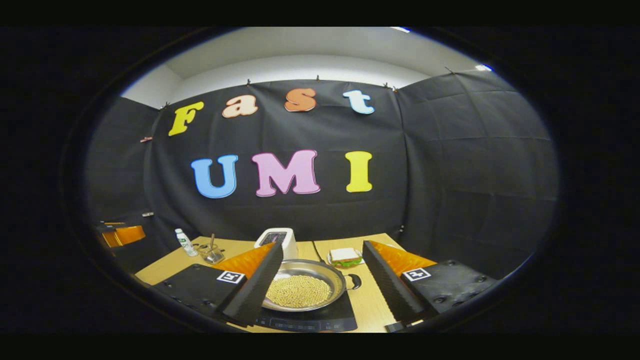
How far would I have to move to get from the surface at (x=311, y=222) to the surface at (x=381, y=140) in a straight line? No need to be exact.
745 mm.
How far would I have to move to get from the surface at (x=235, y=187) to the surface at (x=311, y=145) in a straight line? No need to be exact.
556 mm.
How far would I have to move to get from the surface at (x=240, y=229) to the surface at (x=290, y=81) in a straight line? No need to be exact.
1214 mm.
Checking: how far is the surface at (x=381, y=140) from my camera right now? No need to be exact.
877 mm.
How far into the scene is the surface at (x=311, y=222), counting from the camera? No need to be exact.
912 mm.
